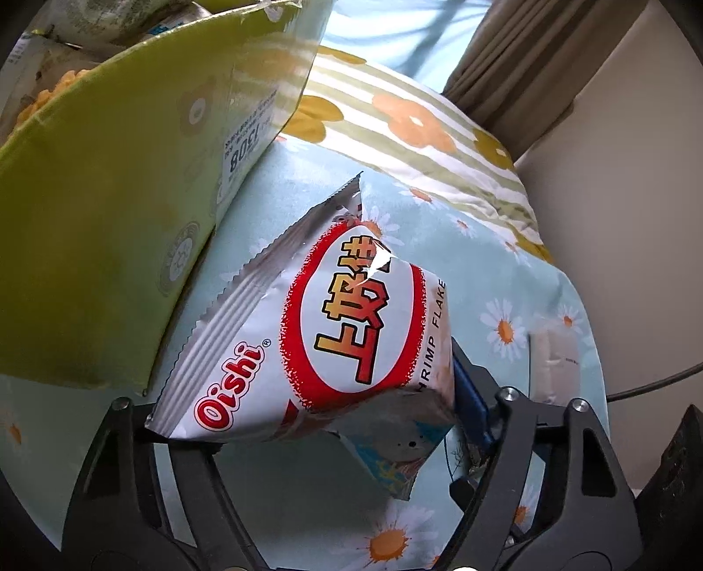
<question>Camera-to-point (514, 266) range? (in inches) No need to be exact. Tell me briefly.</question>
<answer>Measured from the camera, point (514, 266) is 10 inches away.</answer>
<question>please estimate depth for point (572, 307)
(in inches) No need to be exact. Tell me briefly.</question>
<answer>The image puts point (572, 307) at a depth of 11 inches.</answer>
<question>Which is the more faraway one, point (247, 238) or point (226, 447)? Answer in a sentence.</question>
<answer>Of point (247, 238) and point (226, 447), the one with the larger depth is point (247, 238).</answer>
<question>Please estimate how far point (514, 266) lies from point (468, 450). (in inches) No need to be exact. Tell me briefly.</question>
<answer>Point (514, 266) and point (468, 450) sit about 8 inches from each other.</answer>
<question>Give me the range from the camera to point (210, 286). (in inches) No need to be exact. Answer in a sentence.</question>
<answer>From where the picture was taken, point (210, 286) is about 5 inches away.</answer>
